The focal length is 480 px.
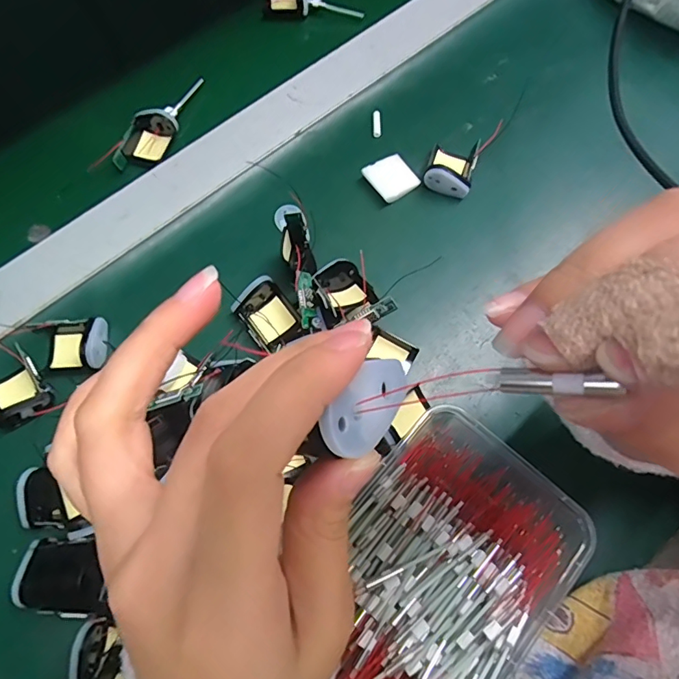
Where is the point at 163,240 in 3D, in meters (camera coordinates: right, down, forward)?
(-0.135, -0.076, 0.370)

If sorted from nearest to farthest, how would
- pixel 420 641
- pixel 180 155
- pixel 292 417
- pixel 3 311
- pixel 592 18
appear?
pixel 292 417, pixel 420 641, pixel 3 311, pixel 180 155, pixel 592 18

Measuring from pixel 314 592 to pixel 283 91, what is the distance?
0.399 meters

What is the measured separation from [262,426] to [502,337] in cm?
5.6

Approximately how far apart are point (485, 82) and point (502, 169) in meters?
0.093

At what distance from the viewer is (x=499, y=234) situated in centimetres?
38.2

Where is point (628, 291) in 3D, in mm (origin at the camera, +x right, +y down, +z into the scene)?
(53, -9, 88)

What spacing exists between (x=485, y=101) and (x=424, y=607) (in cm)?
39.0

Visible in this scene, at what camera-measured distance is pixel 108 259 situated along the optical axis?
0.364 m

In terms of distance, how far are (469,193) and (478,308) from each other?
96 mm

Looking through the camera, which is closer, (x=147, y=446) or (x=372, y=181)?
(x=147, y=446)

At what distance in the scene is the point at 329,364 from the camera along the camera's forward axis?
4.20 inches

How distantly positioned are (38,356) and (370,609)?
0.903ft

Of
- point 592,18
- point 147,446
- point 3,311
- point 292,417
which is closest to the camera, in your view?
point 292,417

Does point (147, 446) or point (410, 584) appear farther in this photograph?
point (410, 584)

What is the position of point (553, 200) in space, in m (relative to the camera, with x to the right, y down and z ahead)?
(0.173, -0.112, 0.390)

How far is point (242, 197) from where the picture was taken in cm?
37.8

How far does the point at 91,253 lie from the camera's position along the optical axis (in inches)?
14.38

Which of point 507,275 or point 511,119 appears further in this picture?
point 511,119

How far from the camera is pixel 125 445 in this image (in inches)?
4.55

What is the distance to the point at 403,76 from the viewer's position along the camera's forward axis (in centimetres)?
41.9

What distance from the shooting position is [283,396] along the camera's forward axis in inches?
3.97

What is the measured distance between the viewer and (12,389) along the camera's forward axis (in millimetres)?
332
